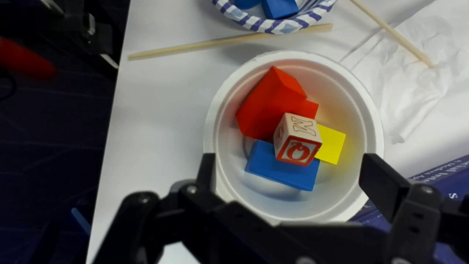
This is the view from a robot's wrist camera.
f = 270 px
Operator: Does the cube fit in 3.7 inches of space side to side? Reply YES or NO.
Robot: YES.
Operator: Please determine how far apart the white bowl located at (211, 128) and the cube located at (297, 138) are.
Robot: ~3 inches.
